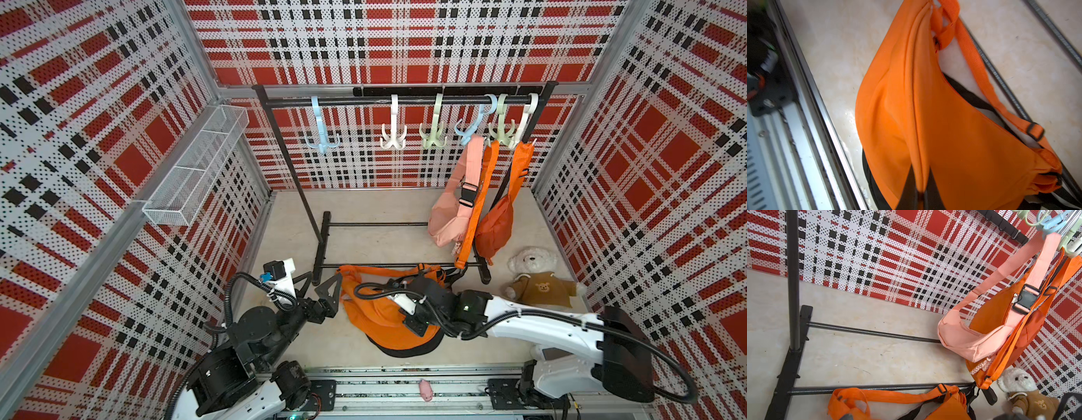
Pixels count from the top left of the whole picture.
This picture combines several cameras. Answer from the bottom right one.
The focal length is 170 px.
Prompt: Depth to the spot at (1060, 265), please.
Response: 43.1 cm

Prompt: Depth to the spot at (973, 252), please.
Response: 73.3 cm

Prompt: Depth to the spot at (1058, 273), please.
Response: 43.8 cm

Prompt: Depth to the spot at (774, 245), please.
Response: 57.5 cm

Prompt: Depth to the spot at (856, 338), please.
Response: 52.8 cm

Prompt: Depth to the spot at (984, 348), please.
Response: 44.4 cm

